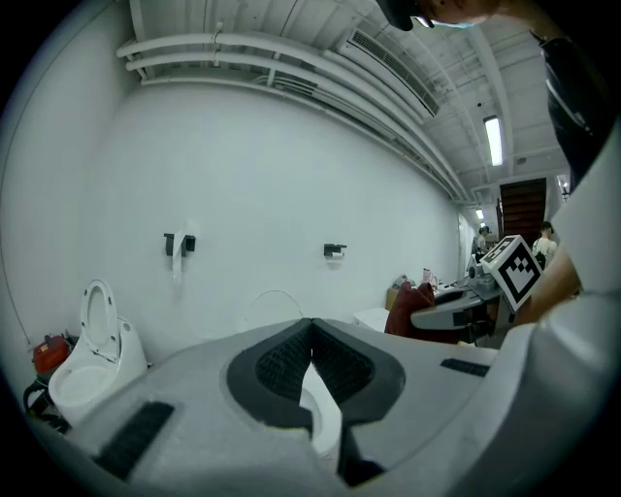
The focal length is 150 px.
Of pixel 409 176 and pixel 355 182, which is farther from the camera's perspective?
pixel 409 176

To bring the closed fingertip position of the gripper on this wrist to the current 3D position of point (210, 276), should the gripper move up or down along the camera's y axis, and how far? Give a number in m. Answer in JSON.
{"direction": "down", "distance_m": 0.143}

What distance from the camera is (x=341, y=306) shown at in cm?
132.0

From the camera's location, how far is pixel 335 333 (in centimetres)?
7.7

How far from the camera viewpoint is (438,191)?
2.39 metres

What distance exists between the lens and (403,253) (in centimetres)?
173.3

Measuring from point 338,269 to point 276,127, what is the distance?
1.38 metres

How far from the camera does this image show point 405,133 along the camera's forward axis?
1.35 meters

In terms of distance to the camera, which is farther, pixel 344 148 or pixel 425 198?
pixel 425 198

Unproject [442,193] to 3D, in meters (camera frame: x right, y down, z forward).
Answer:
(2.989, -1.212, 2.527)

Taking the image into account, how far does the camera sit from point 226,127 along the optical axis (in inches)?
34.68

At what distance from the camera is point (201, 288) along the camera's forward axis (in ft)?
2.77

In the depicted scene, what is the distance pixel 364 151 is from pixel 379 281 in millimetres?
1501

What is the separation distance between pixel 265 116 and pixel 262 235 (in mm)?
1063

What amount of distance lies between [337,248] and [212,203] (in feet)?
3.28

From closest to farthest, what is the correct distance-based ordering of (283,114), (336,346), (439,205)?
(336,346)
(283,114)
(439,205)

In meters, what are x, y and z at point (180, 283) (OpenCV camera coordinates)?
(-0.871, 0.248, 0.786)

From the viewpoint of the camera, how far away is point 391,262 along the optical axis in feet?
5.34

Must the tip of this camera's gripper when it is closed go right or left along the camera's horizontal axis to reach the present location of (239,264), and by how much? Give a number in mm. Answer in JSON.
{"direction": "left", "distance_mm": 501}

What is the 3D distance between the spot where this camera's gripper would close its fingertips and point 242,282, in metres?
1.00

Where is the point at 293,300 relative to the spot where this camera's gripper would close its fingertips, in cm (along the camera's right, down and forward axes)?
(-10.1, 24.4, 68.0)

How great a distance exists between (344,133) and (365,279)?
1.60 metres

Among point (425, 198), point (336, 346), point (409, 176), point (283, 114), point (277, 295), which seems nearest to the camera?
point (336, 346)

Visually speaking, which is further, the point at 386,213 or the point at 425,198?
the point at 425,198

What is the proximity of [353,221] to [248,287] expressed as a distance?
1084 millimetres

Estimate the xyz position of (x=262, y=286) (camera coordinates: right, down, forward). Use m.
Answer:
(-0.349, 0.289, 1.023)

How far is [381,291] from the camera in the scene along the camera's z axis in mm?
1560
